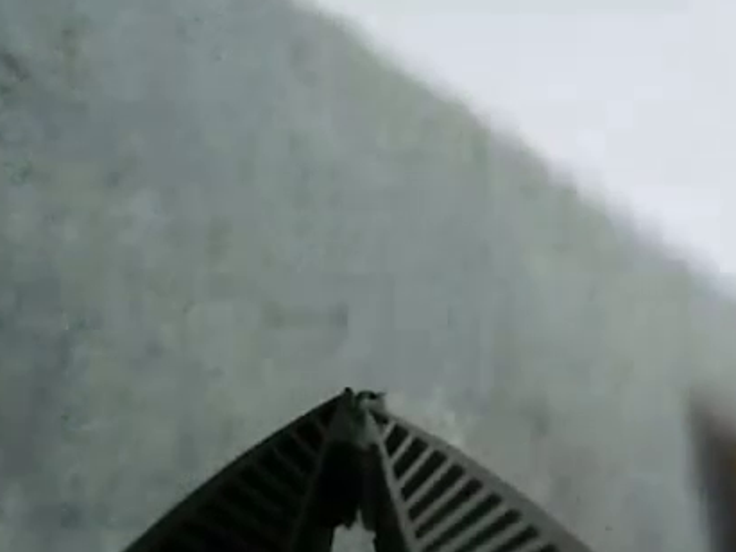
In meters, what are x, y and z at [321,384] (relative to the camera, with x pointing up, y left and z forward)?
(-0.036, 0.015, 0.265)

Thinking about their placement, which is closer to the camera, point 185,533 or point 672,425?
point 185,533

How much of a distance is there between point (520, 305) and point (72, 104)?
20.3cm

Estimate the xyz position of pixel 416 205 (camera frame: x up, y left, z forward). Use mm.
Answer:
(32, -22, 371)

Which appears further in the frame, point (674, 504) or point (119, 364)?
point (674, 504)

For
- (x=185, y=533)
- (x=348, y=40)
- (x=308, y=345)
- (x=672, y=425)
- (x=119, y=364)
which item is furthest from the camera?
(x=348, y=40)

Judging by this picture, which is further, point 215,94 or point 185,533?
point 215,94

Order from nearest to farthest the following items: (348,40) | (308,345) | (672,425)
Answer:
(308,345) < (672,425) < (348,40)

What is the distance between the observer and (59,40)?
0.30 meters

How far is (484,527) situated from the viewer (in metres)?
0.10

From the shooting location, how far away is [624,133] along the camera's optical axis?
47.1cm

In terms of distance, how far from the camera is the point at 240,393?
0.799 ft

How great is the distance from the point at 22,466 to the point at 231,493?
0.11 metres

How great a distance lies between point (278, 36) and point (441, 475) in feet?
1.06

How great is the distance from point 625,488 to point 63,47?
0.900ft

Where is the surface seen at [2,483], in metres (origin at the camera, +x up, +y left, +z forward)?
(-0.047, 0.083, 0.188)

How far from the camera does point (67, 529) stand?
0.622 feet

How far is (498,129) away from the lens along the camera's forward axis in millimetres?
476

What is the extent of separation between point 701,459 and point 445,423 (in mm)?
160

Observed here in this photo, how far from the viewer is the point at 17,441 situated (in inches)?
7.71

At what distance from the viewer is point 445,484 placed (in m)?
0.11

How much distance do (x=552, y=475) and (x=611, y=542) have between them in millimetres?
33

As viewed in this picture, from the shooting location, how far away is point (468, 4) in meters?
0.43
